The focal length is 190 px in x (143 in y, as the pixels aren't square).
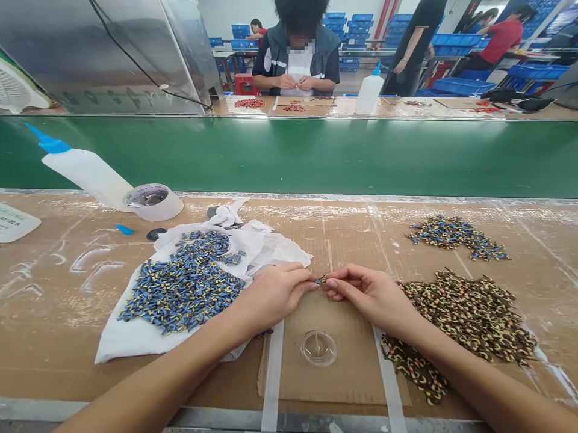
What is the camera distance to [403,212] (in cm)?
40.1

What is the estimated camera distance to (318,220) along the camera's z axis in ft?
1.26

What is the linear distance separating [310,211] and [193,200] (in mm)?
263

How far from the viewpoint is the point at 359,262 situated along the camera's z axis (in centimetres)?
32.1

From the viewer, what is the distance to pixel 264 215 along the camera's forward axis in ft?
1.29

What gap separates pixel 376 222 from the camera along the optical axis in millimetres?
379

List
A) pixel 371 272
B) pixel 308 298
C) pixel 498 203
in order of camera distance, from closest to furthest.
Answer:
1. pixel 371 272
2. pixel 308 298
3. pixel 498 203

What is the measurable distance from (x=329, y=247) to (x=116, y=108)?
1136mm

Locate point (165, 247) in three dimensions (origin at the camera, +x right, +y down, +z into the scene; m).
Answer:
(-0.211, 0.071, 0.327)

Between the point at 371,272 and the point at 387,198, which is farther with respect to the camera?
the point at 387,198

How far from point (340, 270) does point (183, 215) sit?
33.7cm

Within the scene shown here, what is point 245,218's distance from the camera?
1.276ft

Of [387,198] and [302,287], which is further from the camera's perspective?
[387,198]

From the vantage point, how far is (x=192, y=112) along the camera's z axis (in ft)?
2.66

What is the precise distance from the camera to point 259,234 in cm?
33.2

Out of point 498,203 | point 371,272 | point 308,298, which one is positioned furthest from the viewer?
point 498,203

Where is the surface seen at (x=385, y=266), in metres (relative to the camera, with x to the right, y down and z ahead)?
(0.159, 0.110, 0.314)

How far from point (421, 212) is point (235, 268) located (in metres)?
0.40

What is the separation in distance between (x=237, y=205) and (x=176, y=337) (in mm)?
292

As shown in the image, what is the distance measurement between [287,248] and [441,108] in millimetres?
1158

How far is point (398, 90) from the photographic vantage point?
6.723 ft

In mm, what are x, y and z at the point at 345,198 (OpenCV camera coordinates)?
(130, -53, 437)
